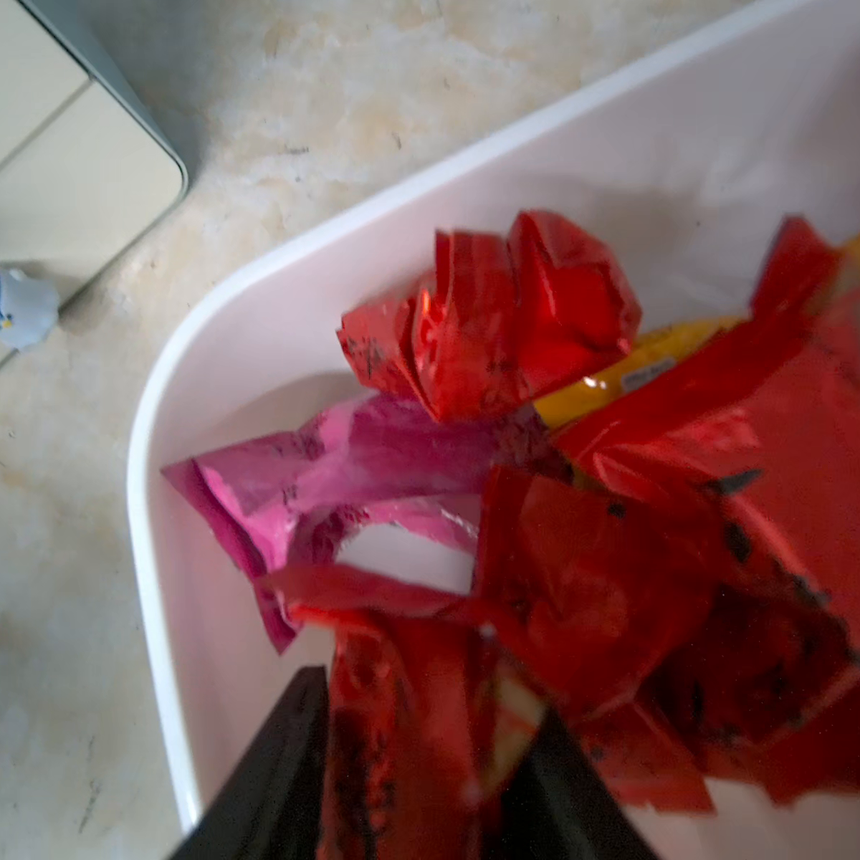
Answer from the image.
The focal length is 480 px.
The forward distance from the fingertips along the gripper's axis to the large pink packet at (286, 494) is 3.3 cm.
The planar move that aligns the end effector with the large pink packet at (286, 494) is 2.6 cm left and 2.2 cm up.
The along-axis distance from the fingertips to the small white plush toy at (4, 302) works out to 11.4 cm.
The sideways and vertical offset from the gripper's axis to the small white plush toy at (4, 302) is 14.5 cm left and 4.5 cm up.
